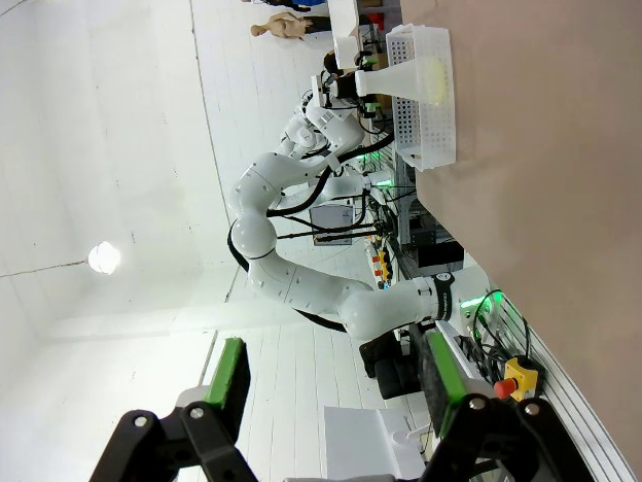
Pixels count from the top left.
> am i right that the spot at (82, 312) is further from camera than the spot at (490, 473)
Yes.
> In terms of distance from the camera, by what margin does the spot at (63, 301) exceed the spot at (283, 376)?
0.9 m.
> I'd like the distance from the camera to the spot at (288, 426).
2.4 m.
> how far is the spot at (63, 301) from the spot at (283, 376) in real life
3.0 m.
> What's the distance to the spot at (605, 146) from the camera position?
0.3 m.
